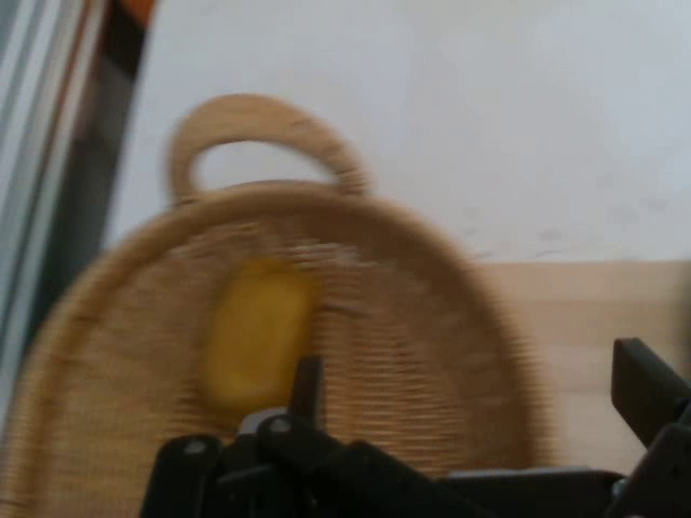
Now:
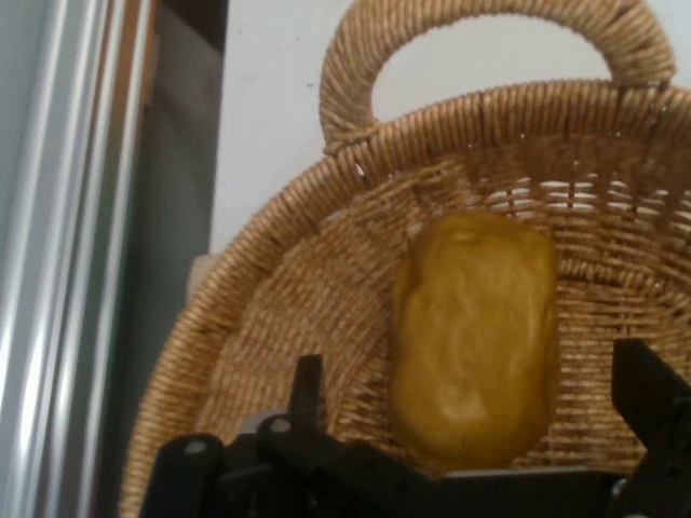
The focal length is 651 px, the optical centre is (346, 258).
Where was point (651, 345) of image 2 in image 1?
[375, 355]
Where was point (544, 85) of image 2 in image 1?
[301, 183]
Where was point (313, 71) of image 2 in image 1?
hidden
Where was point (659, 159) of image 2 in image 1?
[375, 236]
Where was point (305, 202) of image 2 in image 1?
[154, 237]
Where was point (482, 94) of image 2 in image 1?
[269, 184]
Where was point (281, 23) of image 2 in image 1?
[180, 104]
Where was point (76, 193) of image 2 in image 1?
[5, 211]
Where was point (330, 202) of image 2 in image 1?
[173, 239]
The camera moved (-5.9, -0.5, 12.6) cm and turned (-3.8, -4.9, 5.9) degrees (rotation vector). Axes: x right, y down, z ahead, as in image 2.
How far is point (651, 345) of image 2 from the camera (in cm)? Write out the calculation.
In image 1: (375, 355)
Lens distortion: small
Corrected for the turn = (375, 355) rotated by (3.8, 4.9, -5.9) degrees = (438, 306)
Disparity in x = 438 - 651 = -213 px
Pixels from centre = 438 - 346 = 92 px
Depth = (focal length * move right - pixels from centre * move ahead) / disparity = (651 * (-5.9) - 92 * 12.6) / (-213) = (-3840.9 - 1159.2) / (-213) = -5000.1 / (-213) = 23.5 cm
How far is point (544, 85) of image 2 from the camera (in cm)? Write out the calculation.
In image 1: (301, 183)
Lens distortion: small
Corrected for the turn = (301, 183) rotated by (3.8, 4.9, -5.9) degrees = (347, 141)
Disparity in x = 347 - 544 = -197 px
Pixels from centre = 347 - 346 = 1 px
Depth = (focal length * move right - pixels from centre * move ahead) / disparity = (651 * (-5.9) - 1 * 12.6) / (-197) = (-3840.9 - 12.6) / (-197) = -3853.5 / (-197) = 19.6 cm
